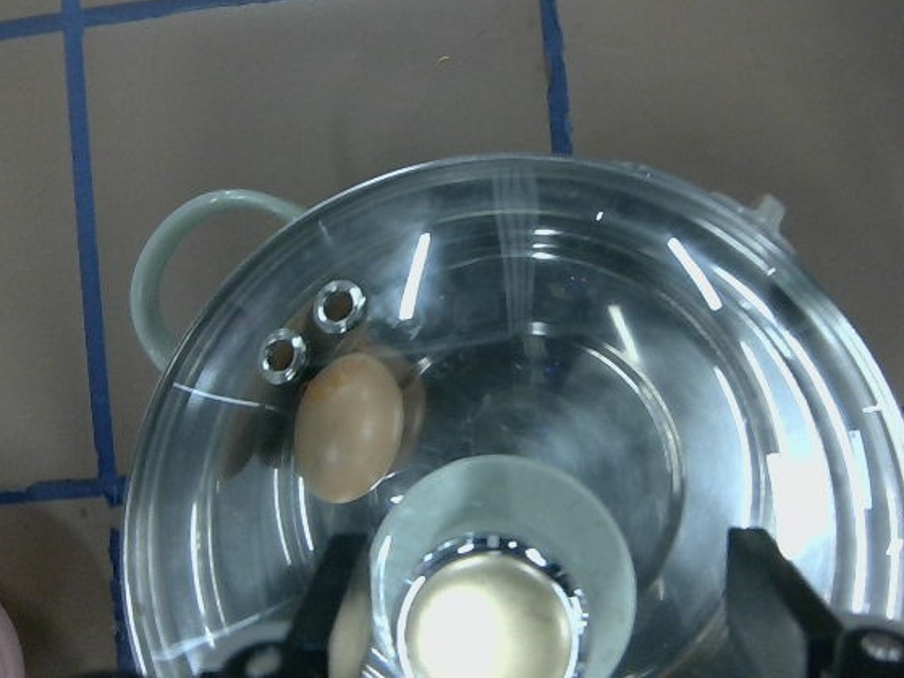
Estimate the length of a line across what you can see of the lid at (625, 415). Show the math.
Real size: about 22.9 cm
Edges: (150, 414), (900, 417)
Apparent size = sqrt((900 - 150)^2 + (417 - 414)^2) = 750 px
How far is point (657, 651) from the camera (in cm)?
30.1
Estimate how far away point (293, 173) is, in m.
0.371
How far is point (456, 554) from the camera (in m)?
0.175
